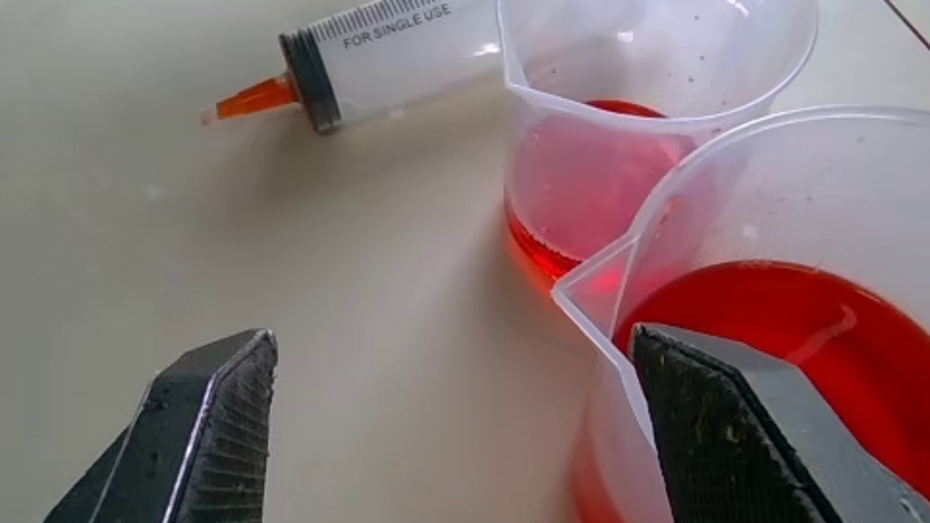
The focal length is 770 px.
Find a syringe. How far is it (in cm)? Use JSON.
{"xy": [390, 53], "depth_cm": 27.4}
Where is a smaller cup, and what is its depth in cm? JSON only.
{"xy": [626, 87], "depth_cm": 27.1}
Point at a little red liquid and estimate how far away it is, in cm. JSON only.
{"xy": [884, 373], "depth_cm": 19.3}
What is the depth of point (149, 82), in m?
0.31
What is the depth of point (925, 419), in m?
0.19
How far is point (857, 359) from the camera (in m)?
0.20
